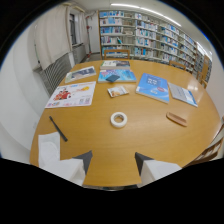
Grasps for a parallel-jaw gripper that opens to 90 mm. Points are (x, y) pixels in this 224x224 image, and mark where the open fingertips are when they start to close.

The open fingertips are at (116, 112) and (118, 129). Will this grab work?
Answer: Yes

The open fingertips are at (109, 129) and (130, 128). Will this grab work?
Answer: No

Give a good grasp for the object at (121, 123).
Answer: [[108, 119], [128, 120]]

